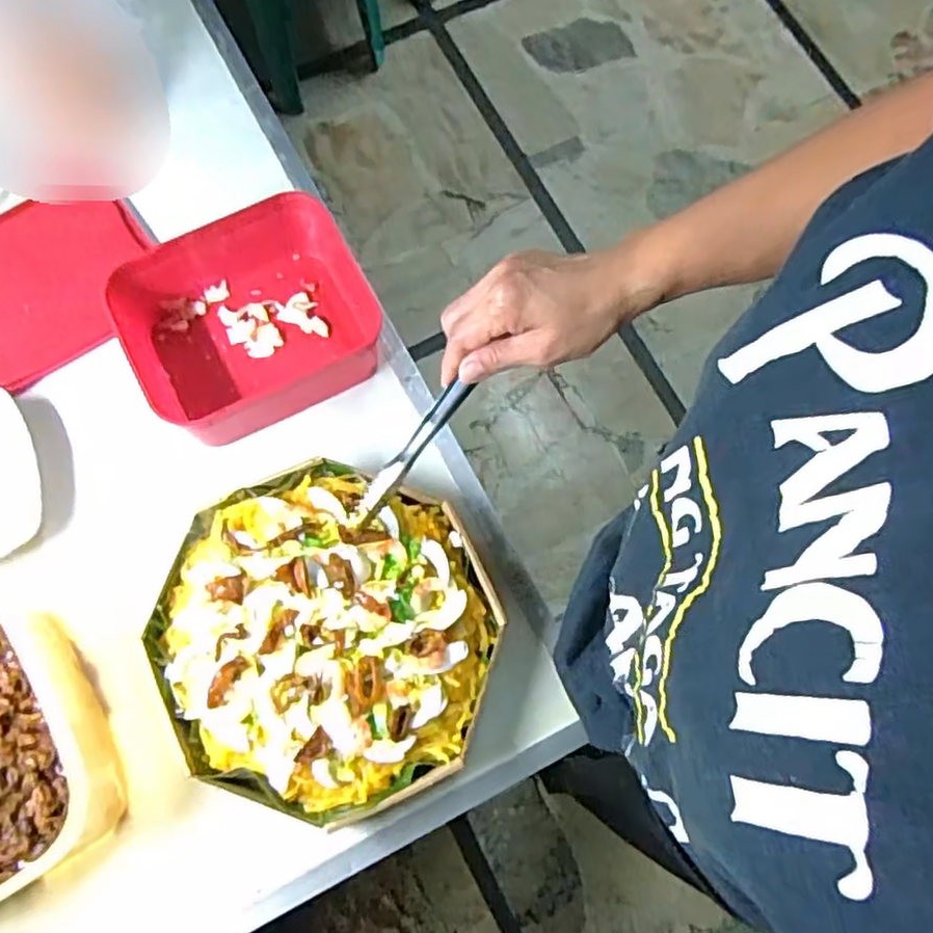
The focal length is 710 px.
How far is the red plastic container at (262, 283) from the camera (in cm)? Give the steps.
Endpoints: (132, 370), (360, 267)
Physical span ≈ 21.2 cm
Span in pixels = √((360 - 132)² + (370 - 267)²) = 250 px
Distance from the camera = focal length · physical span / span in pixels = 710 · 21.2 / 250 = 60.2 cm
